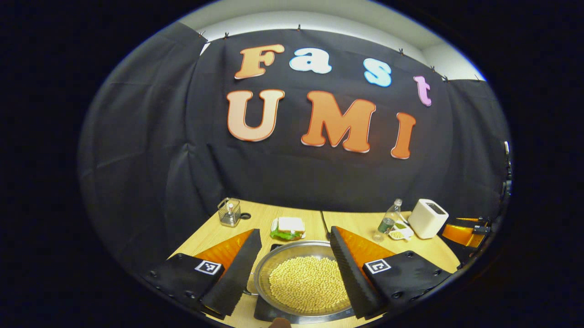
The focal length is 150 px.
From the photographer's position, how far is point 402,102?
2.004 feet

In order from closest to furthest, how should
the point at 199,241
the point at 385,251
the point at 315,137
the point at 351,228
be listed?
the point at 385,251, the point at 199,241, the point at 351,228, the point at 315,137

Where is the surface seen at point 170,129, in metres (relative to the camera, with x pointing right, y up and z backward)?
(-0.707, 0.238, -0.619)

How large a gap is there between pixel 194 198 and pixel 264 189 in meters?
0.53

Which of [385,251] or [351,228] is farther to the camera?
[351,228]

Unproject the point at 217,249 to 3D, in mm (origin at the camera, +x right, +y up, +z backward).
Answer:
(-57, -75, -85)

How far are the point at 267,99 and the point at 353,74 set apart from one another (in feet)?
1.70

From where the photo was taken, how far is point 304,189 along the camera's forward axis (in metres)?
0.79

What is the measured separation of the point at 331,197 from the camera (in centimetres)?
78.6

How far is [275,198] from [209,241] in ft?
1.59

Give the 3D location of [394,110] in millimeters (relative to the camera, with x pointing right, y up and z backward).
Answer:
(604, 357, -632)

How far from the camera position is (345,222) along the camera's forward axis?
62.6cm

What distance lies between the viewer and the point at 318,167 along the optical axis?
75.1 centimetres

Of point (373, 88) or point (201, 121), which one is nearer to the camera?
point (373, 88)

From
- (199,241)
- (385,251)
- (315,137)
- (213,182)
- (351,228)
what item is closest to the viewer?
(385,251)

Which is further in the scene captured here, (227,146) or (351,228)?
(227,146)

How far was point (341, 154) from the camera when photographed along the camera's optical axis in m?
0.72

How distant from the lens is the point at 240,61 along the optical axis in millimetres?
637

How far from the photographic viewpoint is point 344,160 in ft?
2.38

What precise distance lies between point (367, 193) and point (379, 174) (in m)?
0.15

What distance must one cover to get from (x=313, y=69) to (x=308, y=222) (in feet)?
2.93

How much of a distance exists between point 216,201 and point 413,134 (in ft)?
4.59

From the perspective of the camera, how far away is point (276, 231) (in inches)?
19.00
